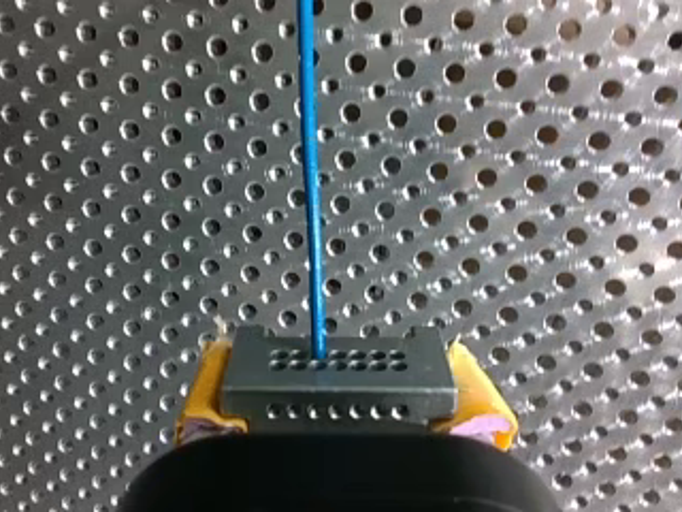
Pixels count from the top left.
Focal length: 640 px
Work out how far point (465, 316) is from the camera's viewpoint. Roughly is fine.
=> 29 cm.
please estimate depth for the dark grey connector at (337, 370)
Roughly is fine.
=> 12 cm.
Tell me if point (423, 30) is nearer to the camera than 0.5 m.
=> Yep.
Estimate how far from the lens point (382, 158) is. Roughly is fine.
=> 28 cm.
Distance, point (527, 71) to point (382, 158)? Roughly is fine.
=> 7 cm.
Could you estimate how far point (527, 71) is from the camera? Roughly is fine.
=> 26 cm.
